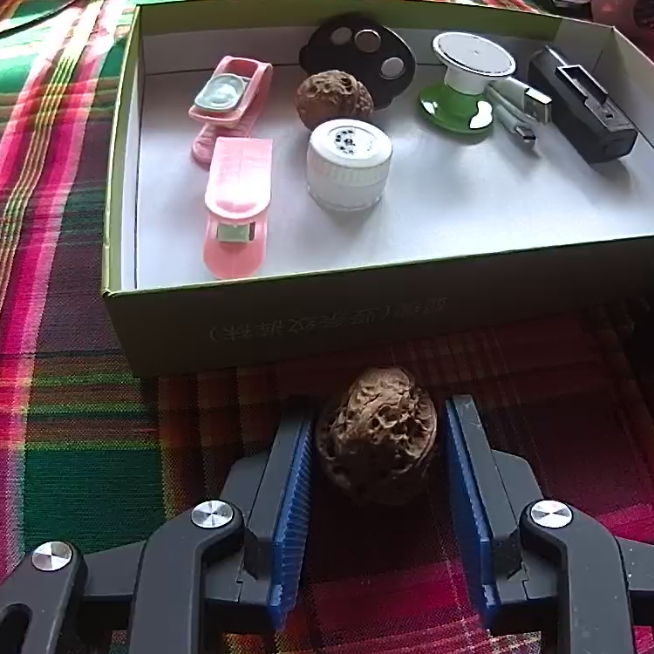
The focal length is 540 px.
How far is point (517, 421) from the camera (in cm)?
13.8
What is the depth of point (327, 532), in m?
0.11
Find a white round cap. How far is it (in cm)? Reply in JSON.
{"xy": [350, 153], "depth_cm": 16.3}
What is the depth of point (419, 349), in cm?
14.7
